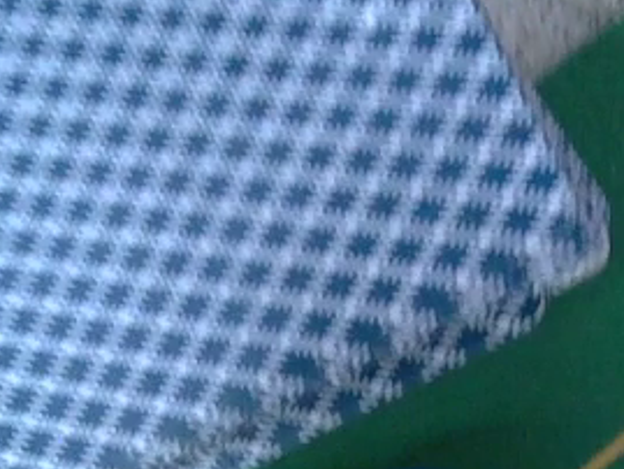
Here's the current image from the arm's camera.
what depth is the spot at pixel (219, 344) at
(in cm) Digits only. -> 8.1
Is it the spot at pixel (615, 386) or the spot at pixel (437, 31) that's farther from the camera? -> spot at pixel (615, 386)
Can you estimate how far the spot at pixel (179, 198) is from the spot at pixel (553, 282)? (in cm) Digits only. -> 3.3
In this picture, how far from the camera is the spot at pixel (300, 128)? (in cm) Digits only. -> 7.8
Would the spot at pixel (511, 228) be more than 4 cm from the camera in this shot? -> yes
